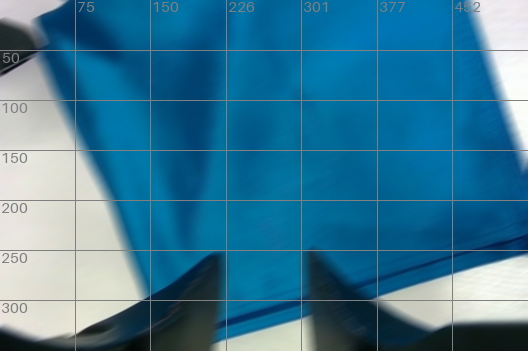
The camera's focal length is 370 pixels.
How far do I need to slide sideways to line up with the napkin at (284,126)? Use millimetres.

Right by 10 mm.

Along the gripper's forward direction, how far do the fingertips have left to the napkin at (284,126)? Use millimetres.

100 mm.

